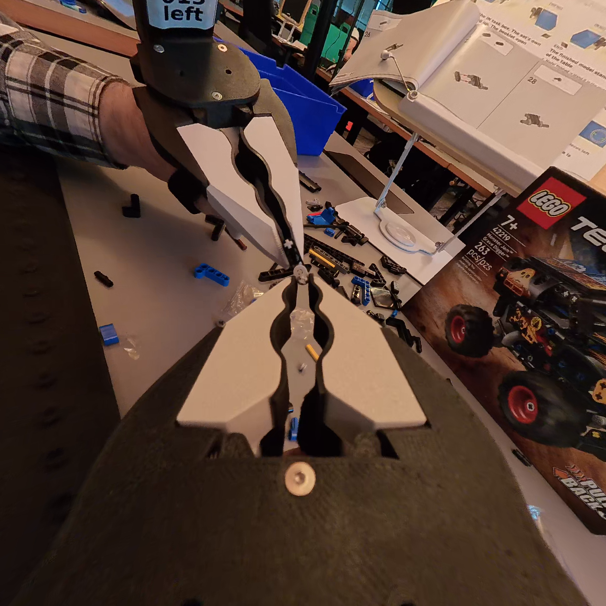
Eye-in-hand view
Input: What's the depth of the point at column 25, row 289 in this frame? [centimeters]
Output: 16.4
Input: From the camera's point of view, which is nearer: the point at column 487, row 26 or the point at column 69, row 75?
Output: point at column 69, row 75
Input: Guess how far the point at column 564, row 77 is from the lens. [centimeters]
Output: 31.2
